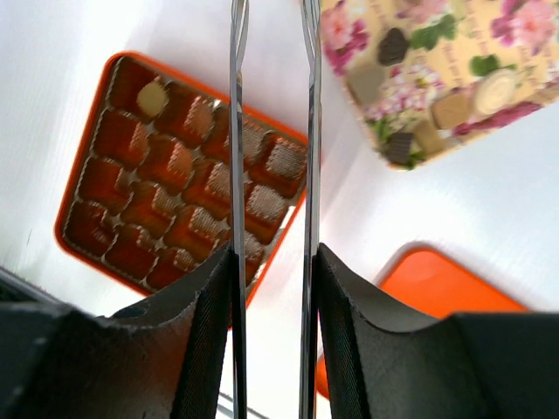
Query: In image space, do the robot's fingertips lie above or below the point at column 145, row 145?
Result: below
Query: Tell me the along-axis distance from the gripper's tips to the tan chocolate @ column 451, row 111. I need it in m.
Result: 0.147m
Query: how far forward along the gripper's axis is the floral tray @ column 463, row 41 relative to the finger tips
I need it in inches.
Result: 7.3in
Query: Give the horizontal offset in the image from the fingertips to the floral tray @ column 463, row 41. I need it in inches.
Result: right by 5.6in
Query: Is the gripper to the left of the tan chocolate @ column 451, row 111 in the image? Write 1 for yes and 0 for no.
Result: 1
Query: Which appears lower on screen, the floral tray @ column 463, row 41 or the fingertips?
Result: the fingertips
